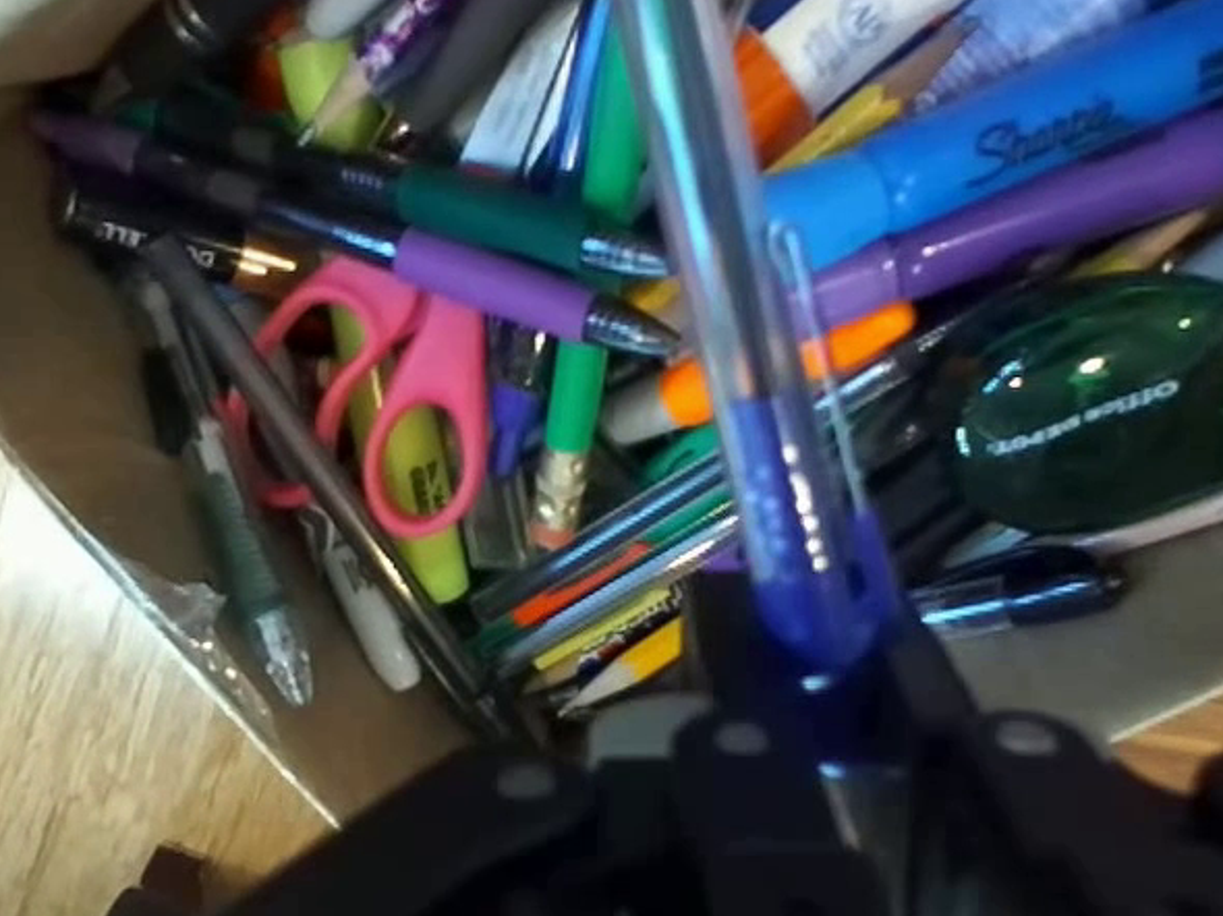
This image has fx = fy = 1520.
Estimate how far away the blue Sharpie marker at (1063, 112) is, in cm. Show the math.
Actual size ≈ 1.8 cm
Endpoints: (1041, 61), (1083, 158)
Size in the image = √((1083 − 1041)² + (158 − 61)²) = 106 px
Distance = focal length × actual size / size in the image = 1520 × 1.8 / 106 = 25.8 cm
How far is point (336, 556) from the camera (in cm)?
30.7
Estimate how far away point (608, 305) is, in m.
0.261
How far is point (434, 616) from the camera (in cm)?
31.1
